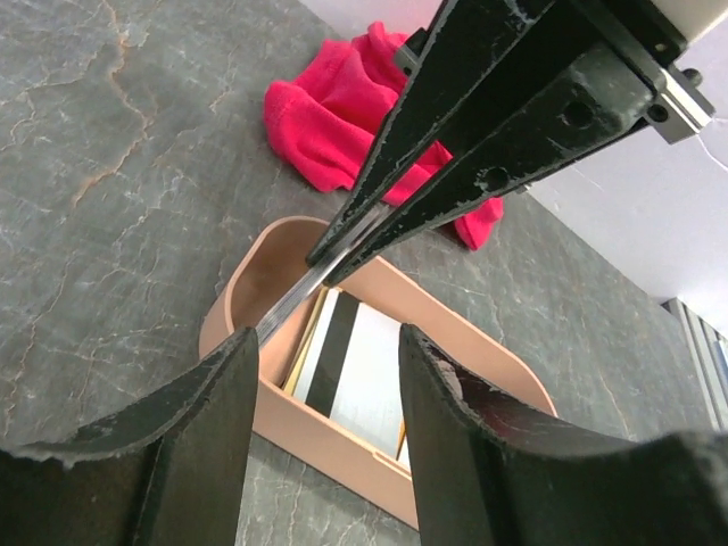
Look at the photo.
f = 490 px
**How far away from the viewer does pixel x=567, y=433 sit (mm)?**
about 72 mm

**What's the straight distance from pixel x=230, y=390 over to pixel x=245, y=39 (mm)?**
about 355 mm

**Check which of pixel x=623, y=127 and pixel x=245, y=39 is farther from the camera.**
pixel x=245, y=39

**From the camera's point of view, is pixel x=531, y=76 or pixel x=89, y=255 farther away?**
pixel x=89, y=255

